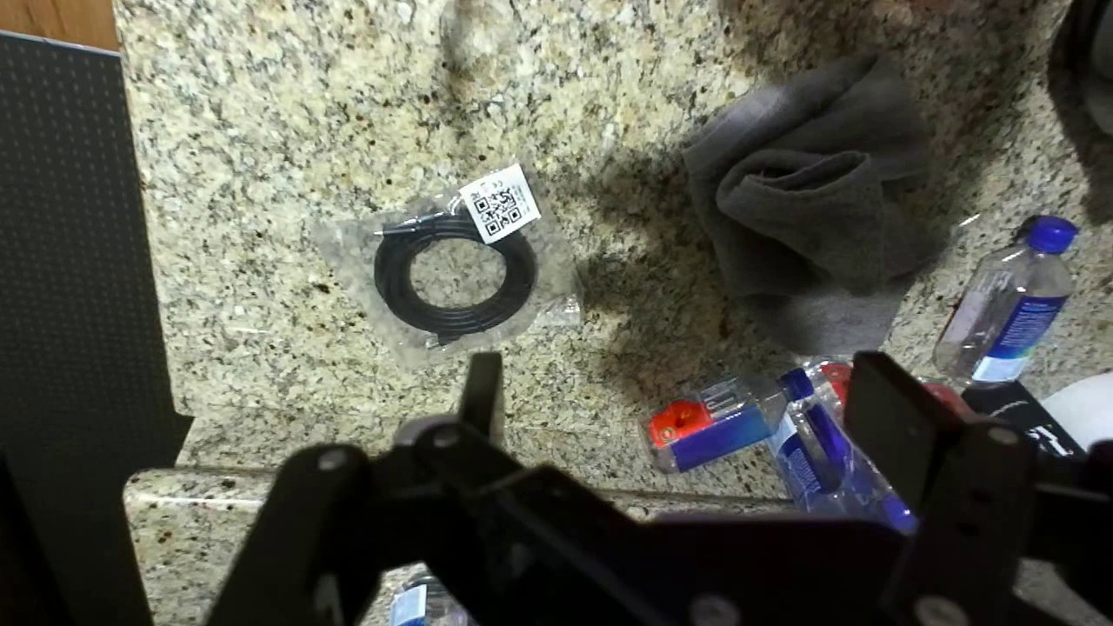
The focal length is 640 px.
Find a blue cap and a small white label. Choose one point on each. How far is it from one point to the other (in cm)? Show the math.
Blue cap: pixel (1053, 233), depth ≈ 55.3 cm
Small white label: pixel (496, 196), depth ≈ 48.7 cm
Offset across the image ≈ 47.6 cm
Depth offset = 55.3 - 48.7 = 6.6 cm
Total distance = √(offset across the image² + depth offset²) = √(47.6² + 6.6²) = 48.1 cm
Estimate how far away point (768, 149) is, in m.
0.457
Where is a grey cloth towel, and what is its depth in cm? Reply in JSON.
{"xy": [802, 159], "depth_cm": 44.1}
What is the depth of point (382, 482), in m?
0.111
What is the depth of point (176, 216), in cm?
48.9
